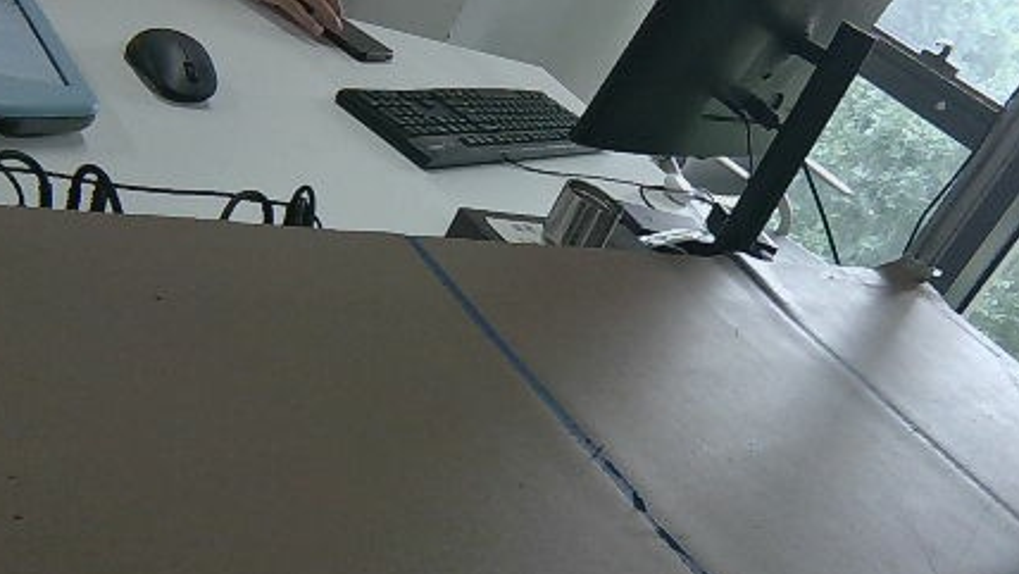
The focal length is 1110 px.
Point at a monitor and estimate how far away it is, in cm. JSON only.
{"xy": [744, 13], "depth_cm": 107.5}
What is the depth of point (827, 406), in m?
0.896
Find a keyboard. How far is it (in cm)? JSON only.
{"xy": [458, 125], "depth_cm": 128.3}
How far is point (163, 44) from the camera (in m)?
1.032
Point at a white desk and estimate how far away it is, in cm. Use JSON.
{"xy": [101, 132], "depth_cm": 89.4}
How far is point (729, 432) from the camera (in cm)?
76.5
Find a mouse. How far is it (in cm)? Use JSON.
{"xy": [172, 67], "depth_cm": 102.0}
